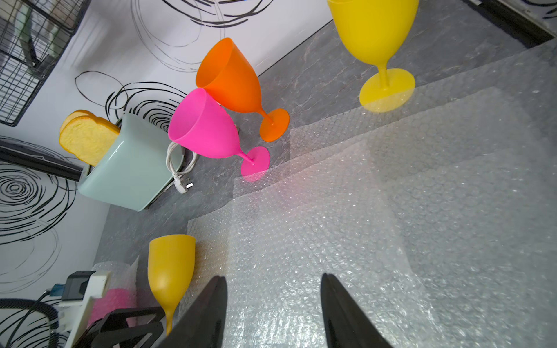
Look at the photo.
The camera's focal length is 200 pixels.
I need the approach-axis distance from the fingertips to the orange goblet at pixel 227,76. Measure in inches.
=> about 9.3 in
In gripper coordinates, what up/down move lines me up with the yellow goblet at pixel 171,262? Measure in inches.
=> down 7.5 in
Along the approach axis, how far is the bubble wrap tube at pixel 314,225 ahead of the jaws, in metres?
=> about 0.162 m
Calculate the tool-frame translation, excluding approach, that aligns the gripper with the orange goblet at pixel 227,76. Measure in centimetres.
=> left 6.7 cm, up 7.9 cm
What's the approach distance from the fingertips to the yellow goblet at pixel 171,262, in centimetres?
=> about 17.3 cm
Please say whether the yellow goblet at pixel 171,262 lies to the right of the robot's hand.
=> no
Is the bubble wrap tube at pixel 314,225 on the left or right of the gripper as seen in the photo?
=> right
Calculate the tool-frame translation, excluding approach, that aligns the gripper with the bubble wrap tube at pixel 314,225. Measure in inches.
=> right 2.3 in, down 4.1 in
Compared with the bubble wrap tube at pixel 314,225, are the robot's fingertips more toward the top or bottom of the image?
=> bottom
